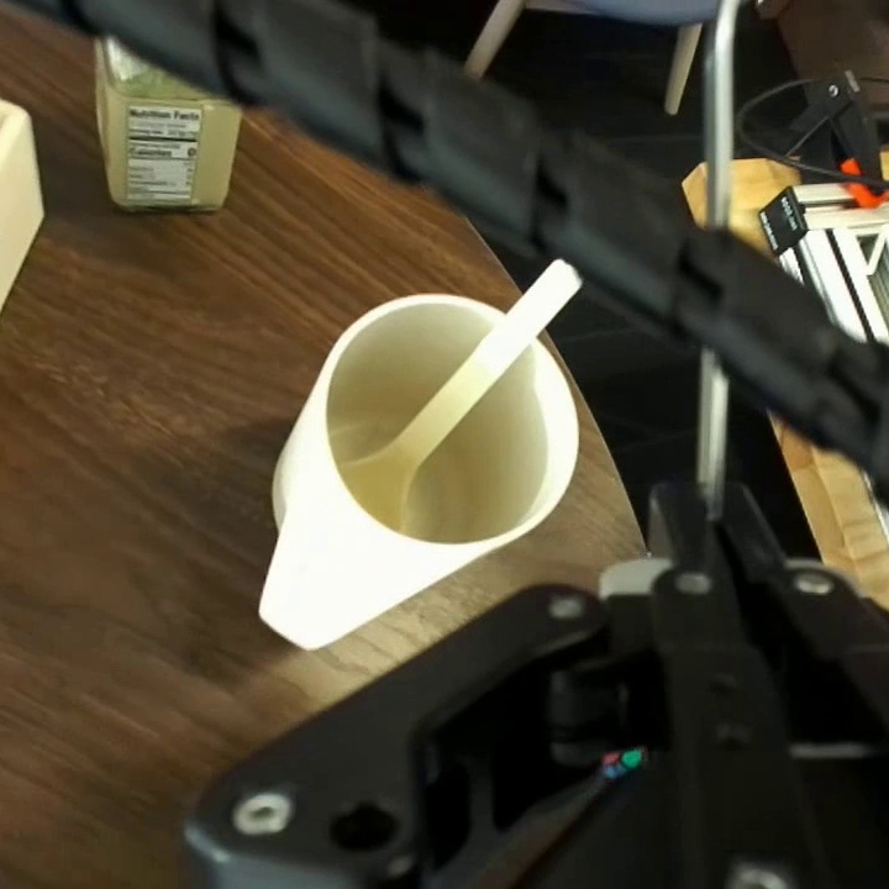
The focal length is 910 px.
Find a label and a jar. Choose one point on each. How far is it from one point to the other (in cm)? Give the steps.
Label: pixel (162, 152), depth: about 31.8 cm
Jar: pixel (216, 147), depth: about 32.2 cm
Offset in the image plane: about 1.8 cm
Depth offset = 32.2 - 31.8 = 0.4 cm
Straight-line distance = sqrt(offset in the image plane^2 + depth offset^2) = sqrt(1.8^2 + 0.4^2) = 1.8 cm
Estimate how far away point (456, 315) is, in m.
0.279
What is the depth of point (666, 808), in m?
0.082
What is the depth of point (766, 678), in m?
0.098
